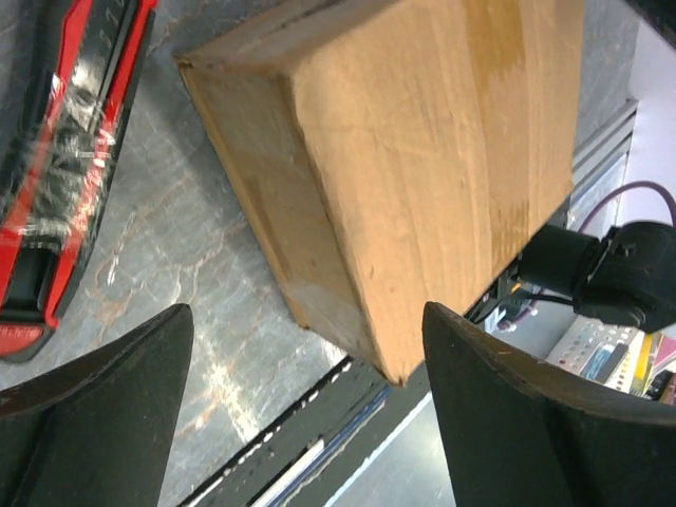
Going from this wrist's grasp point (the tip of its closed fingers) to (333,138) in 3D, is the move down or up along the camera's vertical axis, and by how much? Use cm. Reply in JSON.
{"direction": "up", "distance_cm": 5.7}

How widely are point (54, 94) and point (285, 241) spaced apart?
0.105 meters

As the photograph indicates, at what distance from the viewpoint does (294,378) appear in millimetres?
296

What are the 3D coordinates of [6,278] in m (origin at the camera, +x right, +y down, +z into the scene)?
(-0.112, 0.008, 0.146)

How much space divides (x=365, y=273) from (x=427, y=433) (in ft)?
1.112

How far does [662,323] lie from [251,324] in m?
0.329

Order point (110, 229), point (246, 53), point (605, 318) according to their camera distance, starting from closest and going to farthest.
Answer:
point (246, 53) < point (110, 229) < point (605, 318)

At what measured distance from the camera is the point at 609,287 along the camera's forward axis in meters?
0.387

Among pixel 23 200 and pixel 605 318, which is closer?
pixel 23 200

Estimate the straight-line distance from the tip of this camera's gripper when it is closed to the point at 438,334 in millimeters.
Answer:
43

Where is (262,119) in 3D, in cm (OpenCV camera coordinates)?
(-2.6, -4.5, 15.3)

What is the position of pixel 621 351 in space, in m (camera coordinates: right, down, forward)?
(0.386, 0.134, 0.642)

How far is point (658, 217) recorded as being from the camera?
0.667 metres

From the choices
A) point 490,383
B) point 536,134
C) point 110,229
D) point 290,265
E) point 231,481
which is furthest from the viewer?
point 231,481

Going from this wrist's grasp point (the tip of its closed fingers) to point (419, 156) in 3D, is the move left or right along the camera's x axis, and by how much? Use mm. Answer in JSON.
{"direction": "right", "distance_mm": 43}

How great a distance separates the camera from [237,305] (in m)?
0.242

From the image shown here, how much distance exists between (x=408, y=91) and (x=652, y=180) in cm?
63.6

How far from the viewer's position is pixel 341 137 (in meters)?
0.153

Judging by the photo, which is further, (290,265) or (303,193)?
(290,265)

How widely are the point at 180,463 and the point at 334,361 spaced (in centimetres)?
11.9

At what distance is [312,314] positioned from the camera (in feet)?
0.812

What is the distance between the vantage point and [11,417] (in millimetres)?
59

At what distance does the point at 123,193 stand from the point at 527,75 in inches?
7.51

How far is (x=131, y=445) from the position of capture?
0.309ft

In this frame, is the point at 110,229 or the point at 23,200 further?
the point at 110,229

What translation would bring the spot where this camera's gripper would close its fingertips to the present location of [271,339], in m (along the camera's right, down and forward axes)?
(-0.029, 0.032, 0.121)

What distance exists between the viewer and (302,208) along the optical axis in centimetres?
17.5
